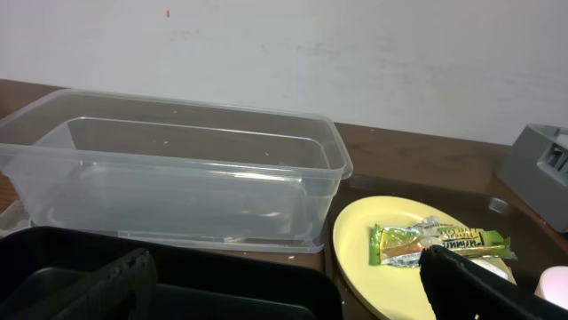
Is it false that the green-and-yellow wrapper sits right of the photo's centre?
no
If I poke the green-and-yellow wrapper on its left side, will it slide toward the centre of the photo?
no
